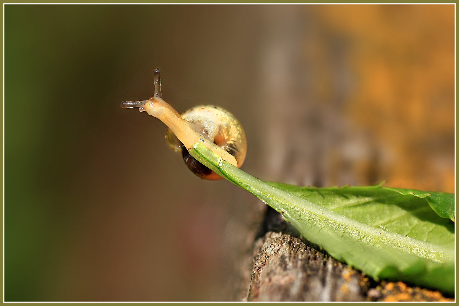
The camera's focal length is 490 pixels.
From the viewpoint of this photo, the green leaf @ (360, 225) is 5.1 cm away.
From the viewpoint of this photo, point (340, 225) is 5.1 cm away.
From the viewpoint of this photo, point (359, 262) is 4.7 cm away.
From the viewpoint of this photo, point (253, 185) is 5.3 cm away.
